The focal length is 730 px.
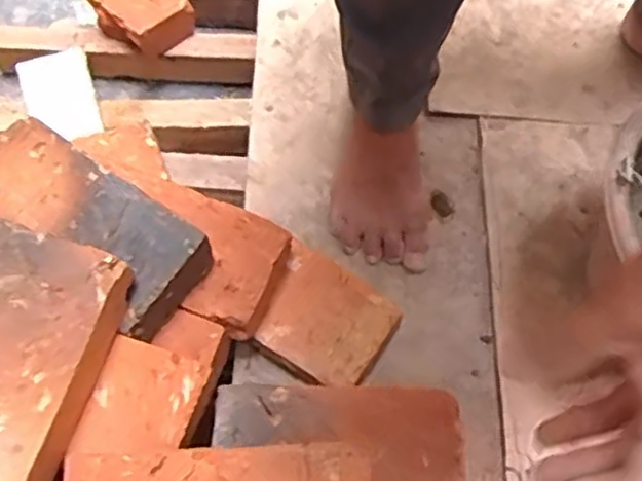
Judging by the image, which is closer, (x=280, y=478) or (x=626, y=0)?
(x=280, y=478)

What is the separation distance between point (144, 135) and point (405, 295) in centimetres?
29.6

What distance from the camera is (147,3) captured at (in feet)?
2.623

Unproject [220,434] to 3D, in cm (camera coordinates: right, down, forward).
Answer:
(-7.6, 14.6, 54.5)

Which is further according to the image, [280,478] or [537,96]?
[537,96]

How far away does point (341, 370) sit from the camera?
0.616m

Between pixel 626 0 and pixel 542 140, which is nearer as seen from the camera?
pixel 542 140

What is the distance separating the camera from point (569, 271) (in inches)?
27.87

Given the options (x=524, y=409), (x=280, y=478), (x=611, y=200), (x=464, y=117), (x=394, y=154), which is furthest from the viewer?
(x=464, y=117)

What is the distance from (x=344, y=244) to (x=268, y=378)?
0.510 ft

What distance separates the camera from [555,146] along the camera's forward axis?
2.540 feet

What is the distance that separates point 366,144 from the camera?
728mm

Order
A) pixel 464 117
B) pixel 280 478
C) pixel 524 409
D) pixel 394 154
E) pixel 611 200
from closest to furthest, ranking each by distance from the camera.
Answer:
pixel 280 478
pixel 611 200
pixel 524 409
pixel 394 154
pixel 464 117

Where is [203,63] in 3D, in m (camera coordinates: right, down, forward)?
(-0.135, -0.205, 0.849)

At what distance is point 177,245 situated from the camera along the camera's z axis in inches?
21.54

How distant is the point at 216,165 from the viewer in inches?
30.25

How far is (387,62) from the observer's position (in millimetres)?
628

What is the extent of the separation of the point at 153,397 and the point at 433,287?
0.311 m

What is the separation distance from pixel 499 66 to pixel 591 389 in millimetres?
379

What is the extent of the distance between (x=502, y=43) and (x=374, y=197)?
267 millimetres

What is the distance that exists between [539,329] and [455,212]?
0.148 meters

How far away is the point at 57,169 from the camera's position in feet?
1.869

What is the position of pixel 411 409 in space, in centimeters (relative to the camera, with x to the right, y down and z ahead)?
(6.9, 12.9, 54.8)
